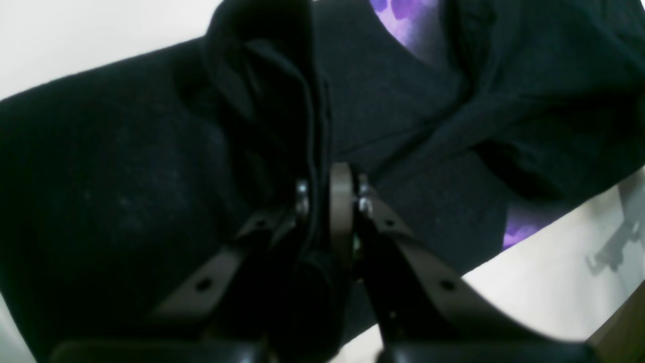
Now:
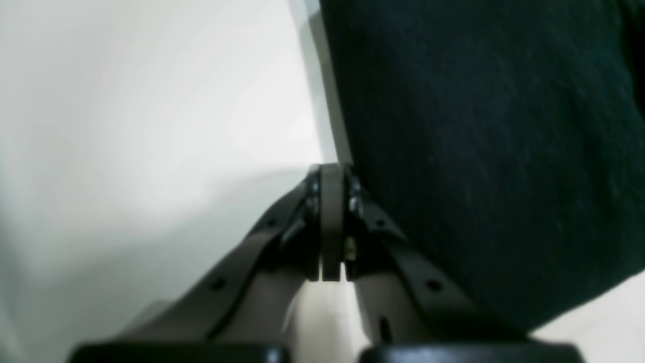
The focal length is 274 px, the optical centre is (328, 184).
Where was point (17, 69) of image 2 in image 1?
out of view
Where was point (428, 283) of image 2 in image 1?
on the gripper
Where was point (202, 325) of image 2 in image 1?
on the gripper
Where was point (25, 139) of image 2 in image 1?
out of view
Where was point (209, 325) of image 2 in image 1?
on the gripper
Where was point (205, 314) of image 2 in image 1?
on the gripper
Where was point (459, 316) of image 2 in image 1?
on the gripper
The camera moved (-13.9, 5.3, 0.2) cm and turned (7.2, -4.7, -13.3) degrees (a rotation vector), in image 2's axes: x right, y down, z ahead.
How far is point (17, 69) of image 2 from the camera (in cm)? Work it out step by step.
Match in image 1: out of view, so can't triangulate
Estimated depth: about 12.6 cm
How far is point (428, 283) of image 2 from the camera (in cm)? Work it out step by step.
Match in image 1: it moves with the camera, so can't triangulate
Estimated depth: about 6.3 cm
